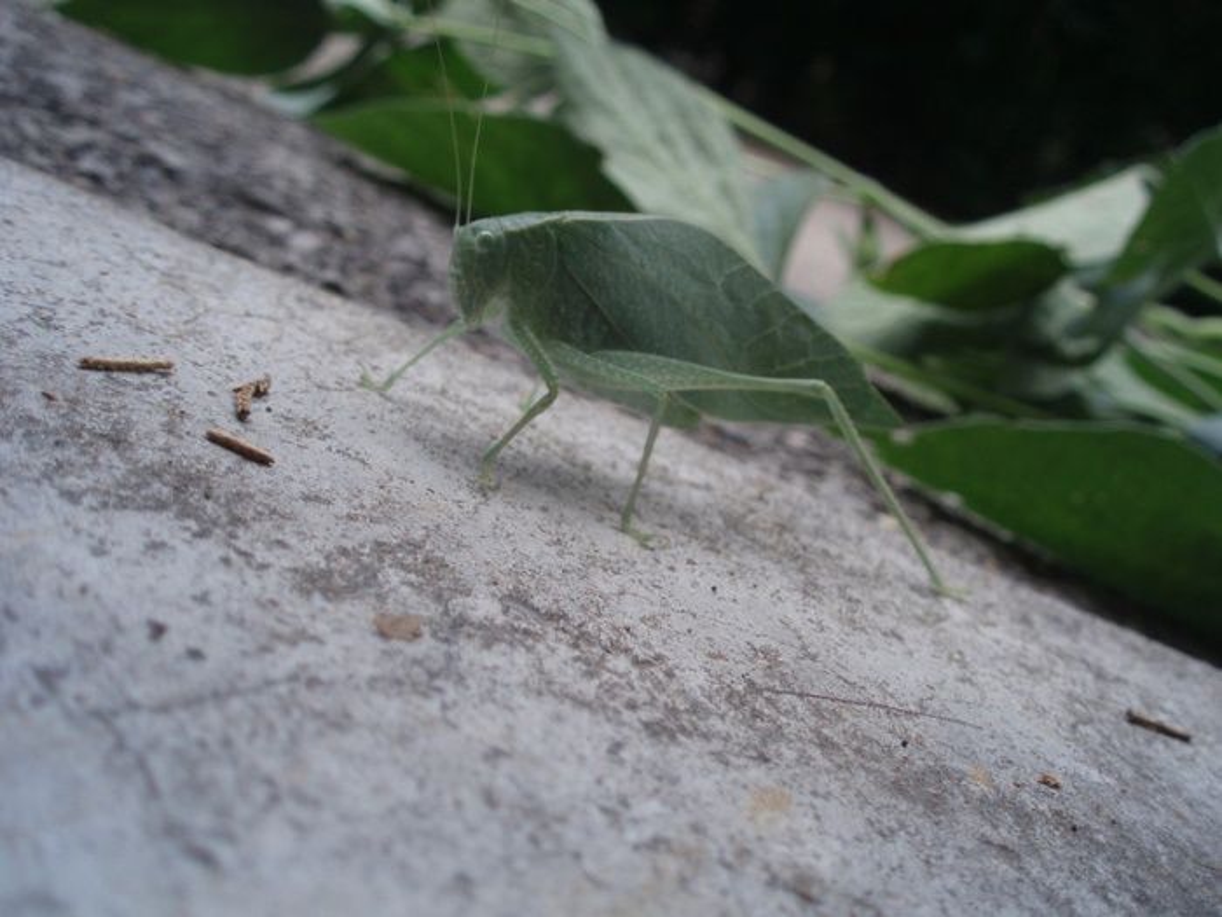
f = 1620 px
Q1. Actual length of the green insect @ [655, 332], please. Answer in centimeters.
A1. 4.3

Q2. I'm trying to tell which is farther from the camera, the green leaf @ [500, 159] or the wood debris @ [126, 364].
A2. green leaf

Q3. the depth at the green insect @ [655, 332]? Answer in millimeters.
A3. 147

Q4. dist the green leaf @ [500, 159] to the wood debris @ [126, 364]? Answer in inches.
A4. 3.3

